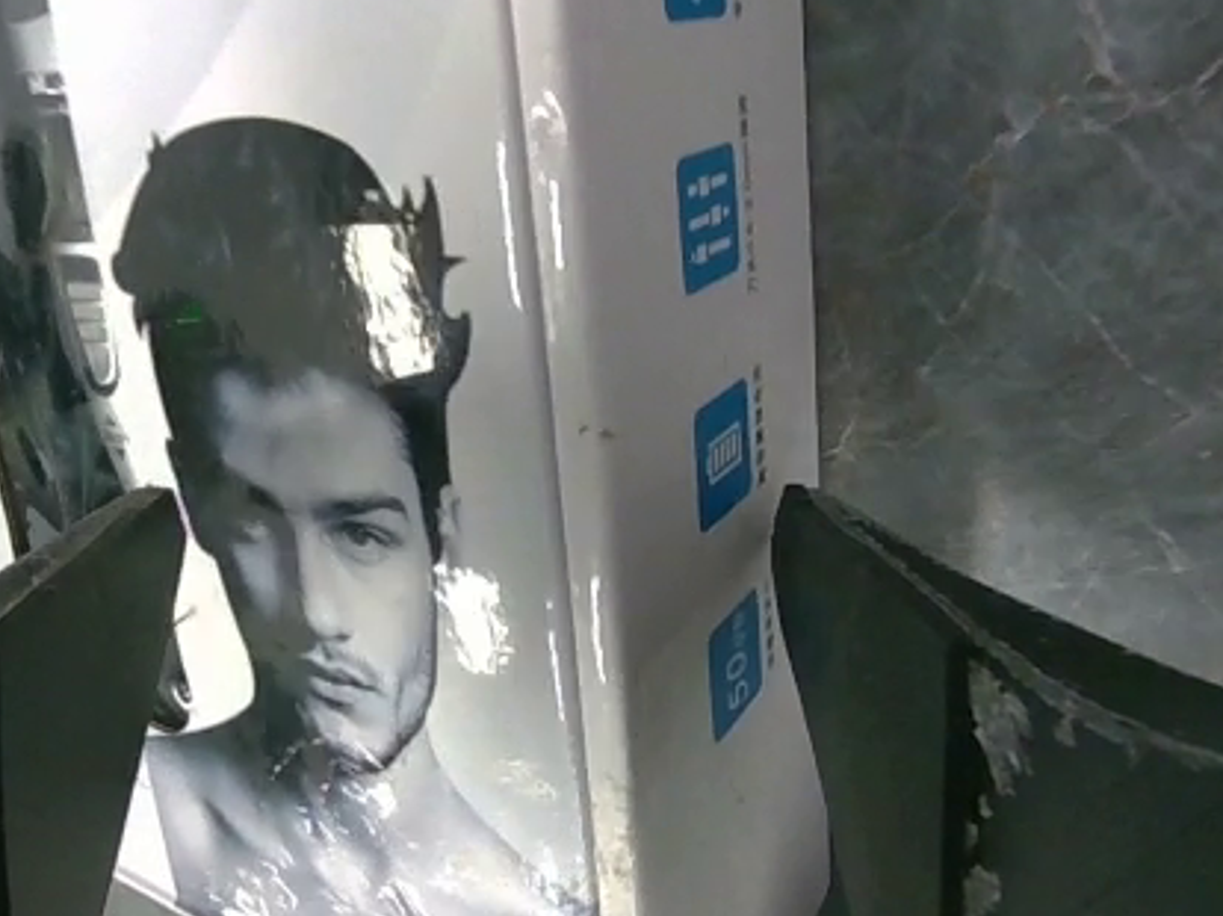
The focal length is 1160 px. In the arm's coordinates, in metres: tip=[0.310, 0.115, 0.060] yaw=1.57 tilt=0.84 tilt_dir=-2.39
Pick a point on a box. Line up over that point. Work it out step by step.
Box: at (223, 72)
Where the gripper would land: (476, 518)
Offset right in the image: about -0.024 m
Offset up in the image: about 0.056 m
Image right, in the arm's axes = (cos(yaw), sin(yaw)) = (cos(1.57), sin(1.57)) = (0.001, 1.000)
Image up, in the arm's axes = (-sin(yaw), cos(yaw)) = (-1.000, 0.001)
Move = offset right * image right + offset up * image up = -0.024 * (0.001, 1.000) + 0.056 * (-1.000, 0.001) = (-0.056, -0.024) m
Target = tip + move = (0.310, 0.115) + (-0.056, -0.024) = (0.254, 0.091) m
Length of the move = sqrt((-0.056)^2 + (-0.024)^2) = 0.061 m
Lined up before moving (within 0.02 m)? 0.061 >= 0.02, so no
